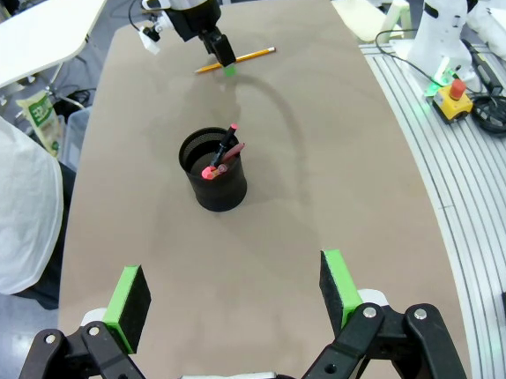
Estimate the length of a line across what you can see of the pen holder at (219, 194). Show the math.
Physical size ≈ 12.5 cm
Edges: (196, 131), (232, 208)
Size in pixels = √((232 − 196)² + (208 − 131)²) = 85 px
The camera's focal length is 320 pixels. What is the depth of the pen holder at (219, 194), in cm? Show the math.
Depth = focal length × physical size ÷ size in pixels = 320 × 12.5 ÷ 85 = 47.1 cm
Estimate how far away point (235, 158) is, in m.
0.41
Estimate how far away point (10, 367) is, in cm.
120.1
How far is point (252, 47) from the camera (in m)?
0.68
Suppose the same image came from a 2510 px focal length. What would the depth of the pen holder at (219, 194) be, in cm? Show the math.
Depth = focal length × physical size ÷ size in pixels = 2510 × 12.5 ÷ 85 = 369.1 cm
